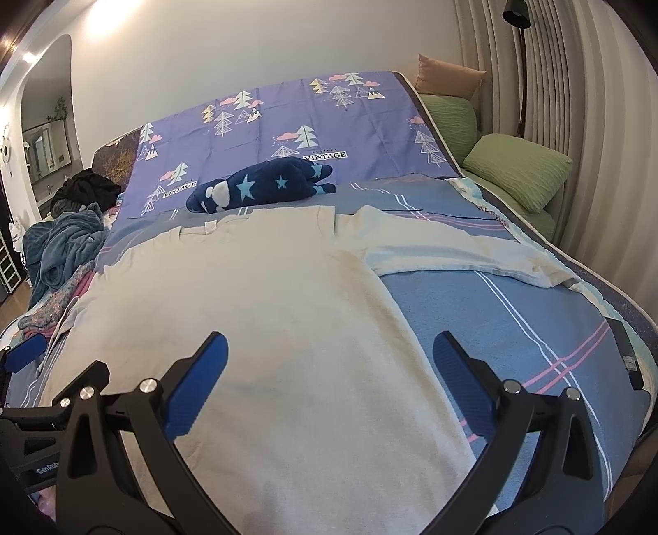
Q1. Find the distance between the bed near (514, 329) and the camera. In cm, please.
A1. 19.9 centimeters.

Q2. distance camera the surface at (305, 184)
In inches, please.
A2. 20.0 inches.

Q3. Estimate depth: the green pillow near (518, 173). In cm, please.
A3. 72.4 centimeters.

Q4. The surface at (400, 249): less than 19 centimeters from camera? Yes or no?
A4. No.

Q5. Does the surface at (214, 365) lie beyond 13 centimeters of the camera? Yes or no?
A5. No.

